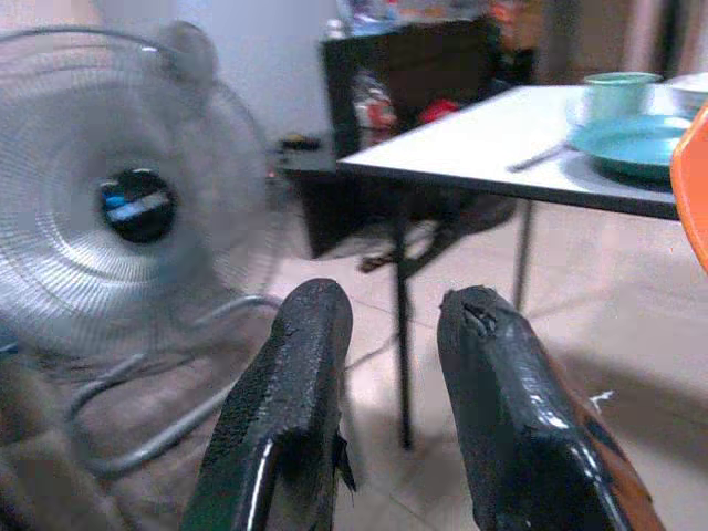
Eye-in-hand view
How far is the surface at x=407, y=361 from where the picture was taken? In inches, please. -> The depth is 38.2in.
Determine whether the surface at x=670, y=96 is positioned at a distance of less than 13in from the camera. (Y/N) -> N.
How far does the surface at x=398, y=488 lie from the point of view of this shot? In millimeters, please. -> Around 998mm.
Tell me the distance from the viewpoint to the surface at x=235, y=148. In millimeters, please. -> 666mm from the camera.
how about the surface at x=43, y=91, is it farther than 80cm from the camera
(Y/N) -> N.
